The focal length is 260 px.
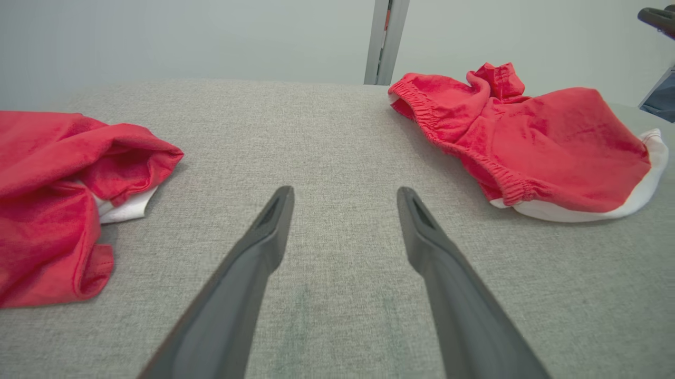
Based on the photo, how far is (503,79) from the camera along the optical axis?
1.125 ft

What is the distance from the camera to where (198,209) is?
0.181m

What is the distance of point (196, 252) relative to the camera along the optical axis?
0.520 ft

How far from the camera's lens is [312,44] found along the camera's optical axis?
60.9cm

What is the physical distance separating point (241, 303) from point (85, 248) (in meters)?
0.131

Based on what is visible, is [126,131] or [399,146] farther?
[399,146]

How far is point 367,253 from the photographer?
6.63 inches

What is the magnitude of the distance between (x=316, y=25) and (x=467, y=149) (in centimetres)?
52.8

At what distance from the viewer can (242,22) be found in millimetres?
560

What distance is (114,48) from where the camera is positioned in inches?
21.86

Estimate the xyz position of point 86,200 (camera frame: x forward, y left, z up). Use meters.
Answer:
(0.144, 0.149, -0.012)

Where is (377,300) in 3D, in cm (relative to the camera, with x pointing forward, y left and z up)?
(14.9, -2.2, -7.1)

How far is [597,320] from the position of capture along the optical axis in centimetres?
15.1

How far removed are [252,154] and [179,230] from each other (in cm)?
8.8

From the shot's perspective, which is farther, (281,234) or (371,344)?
(371,344)

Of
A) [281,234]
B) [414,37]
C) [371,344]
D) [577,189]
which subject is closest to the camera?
[281,234]

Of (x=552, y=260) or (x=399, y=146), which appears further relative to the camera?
(x=399, y=146)

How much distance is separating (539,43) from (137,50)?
39.80 inches

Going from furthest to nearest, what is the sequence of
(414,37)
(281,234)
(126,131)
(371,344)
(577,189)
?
(414,37), (577,189), (126,131), (371,344), (281,234)

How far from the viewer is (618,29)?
0.669 meters

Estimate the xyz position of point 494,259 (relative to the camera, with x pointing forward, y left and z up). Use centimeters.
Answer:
(17.3, -10.6, -5.5)

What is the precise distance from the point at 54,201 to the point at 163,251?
65mm

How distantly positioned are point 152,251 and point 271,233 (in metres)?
0.125
